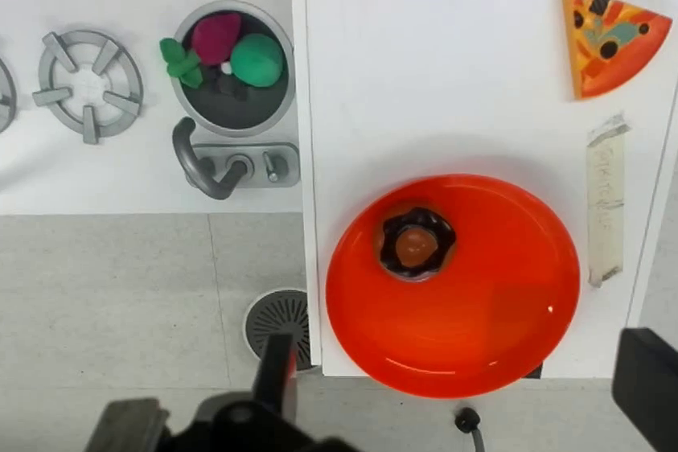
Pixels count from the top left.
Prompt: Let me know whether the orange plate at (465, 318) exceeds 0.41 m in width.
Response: nope

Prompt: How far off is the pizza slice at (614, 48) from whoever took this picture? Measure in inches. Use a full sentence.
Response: The camera sees the pizza slice at (614, 48) at a depth of 14.3 in.

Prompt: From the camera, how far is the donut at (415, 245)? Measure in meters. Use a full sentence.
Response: From where the picture was taken, the donut at (415, 245) is about 0.419 m away.

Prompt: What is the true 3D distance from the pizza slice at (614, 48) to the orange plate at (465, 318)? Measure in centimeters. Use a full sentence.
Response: The straight-line distance between the pizza slice at (614, 48) and the orange plate at (465, 318) is 21.1 cm.

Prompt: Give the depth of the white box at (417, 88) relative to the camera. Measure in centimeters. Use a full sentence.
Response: The z-distance from the camera to the white box at (417, 88) is 39.5 cm.

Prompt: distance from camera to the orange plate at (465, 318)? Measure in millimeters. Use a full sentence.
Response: Looking through the camera, the orange plate at (465, 318) is about 464 mm away.

